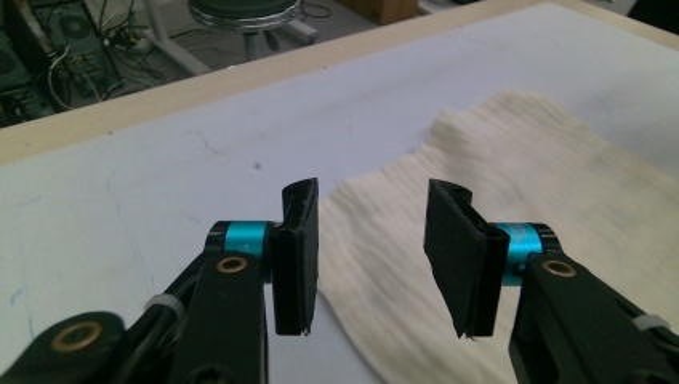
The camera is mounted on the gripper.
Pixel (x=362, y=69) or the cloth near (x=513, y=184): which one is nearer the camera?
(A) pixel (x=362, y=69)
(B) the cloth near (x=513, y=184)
(B)

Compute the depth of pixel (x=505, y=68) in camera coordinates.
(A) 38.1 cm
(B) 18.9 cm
(A)

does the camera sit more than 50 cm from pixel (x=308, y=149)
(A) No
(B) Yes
(A)

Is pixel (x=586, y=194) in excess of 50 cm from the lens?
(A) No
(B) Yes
(A)

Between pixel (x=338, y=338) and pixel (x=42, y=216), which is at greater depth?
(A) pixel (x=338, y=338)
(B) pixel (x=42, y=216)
(B)

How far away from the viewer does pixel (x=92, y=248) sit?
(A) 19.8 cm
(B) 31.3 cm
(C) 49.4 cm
(A)

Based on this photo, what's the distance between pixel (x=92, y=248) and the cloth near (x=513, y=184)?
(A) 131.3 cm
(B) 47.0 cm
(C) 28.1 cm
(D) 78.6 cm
(C)

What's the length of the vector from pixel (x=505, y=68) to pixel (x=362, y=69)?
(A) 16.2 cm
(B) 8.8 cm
(A)

